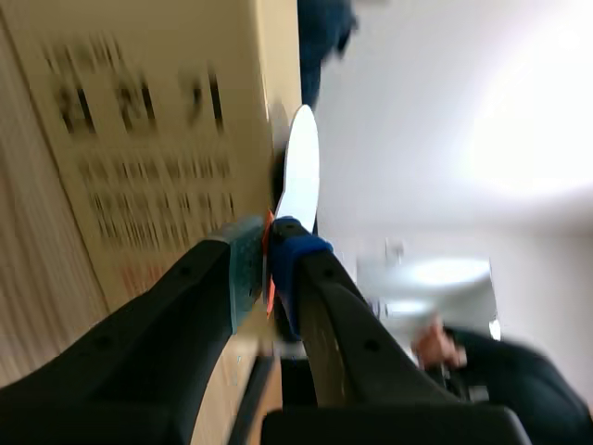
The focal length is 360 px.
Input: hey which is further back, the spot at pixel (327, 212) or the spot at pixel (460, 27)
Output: the spot at pixel (327, 212)
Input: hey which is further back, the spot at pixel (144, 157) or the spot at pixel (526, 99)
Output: the spot at pixel (526, 99)
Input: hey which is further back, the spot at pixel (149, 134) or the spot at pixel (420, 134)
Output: the spot at pixel (420, 134)
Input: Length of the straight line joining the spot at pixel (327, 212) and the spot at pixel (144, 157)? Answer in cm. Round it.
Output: 213 centimeters
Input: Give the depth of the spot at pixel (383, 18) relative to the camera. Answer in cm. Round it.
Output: 104 centimeters
